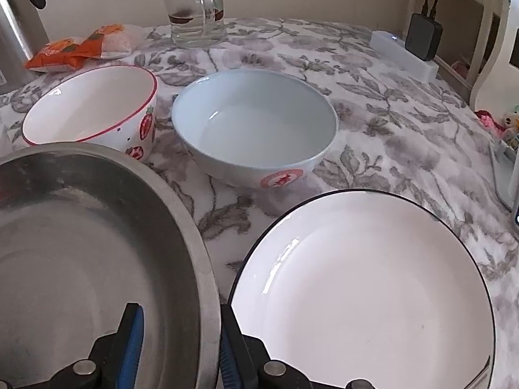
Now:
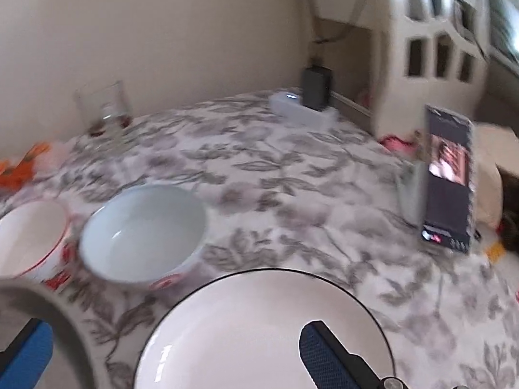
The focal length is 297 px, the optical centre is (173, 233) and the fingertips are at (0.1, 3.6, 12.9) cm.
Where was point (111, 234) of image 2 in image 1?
[208, 113]
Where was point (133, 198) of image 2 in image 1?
[238, 79]
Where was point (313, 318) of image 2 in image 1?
[428, 266]
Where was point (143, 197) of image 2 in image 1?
[250, 80]
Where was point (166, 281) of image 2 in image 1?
[283, 176]
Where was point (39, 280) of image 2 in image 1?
[111, 149]
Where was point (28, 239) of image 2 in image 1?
[95, 107]
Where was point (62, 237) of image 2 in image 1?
[145, 104]
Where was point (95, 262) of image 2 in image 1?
[189, 138]
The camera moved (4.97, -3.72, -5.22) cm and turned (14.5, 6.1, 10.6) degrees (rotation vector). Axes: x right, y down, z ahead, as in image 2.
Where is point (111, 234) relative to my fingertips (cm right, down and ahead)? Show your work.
Match in image 1: (208, 113)
Lens distortion: small
Corrected for the turn = (208, 113) rotated by (-14.5, -6.1, -10.6) degrees = (161, 193)
Parallax in x = 161 − 111 = 50 px
Pixels from centre = 161 − 173 = -12 px
Depth = (focal length × move right − pixels from centre × move ahead) ÷ parallax = (297 × 4.97 − (-12) × (-5.22)) ÷ 50 = (1476.09 − 62.64) ÷ 50 = 1413.45 ÷ 50 = 28.3 cm
Right of the camera = (x − centre x) × depth ÷ focal length = (111 − 173) × 28.3 ÷ 297 = -5.9 cm
Down from the camera = (y − centre y) × depth ÷ focal length = (234 − 233) × 28.3 ÷ 297 = 0.1 cm
Offset = (right, down, depth) − fingertips = (-5.9, 0.1, 28.3) − (0.1, 3.6, 12.9) = (-6.0, -3.5, 15.4) cm
Would closing now pinch that exact spot? no
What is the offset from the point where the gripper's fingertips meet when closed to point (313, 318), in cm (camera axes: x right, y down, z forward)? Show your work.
Match in image 1: (428, 266)
Lens distortion: too large to triangulate
Depth ≈ 20.7 cm
Right of the camera ≈ 11.0 cm
Down from the camera ≈ 6.7 cm
Offset = (right, down, depth) − fingertips = (11.0, 6.7, 20.7) − (0.1, 3.6, 12.9) = (10.9, 3.1, 7.8) cm
Would closing now pinch that exact spot? no
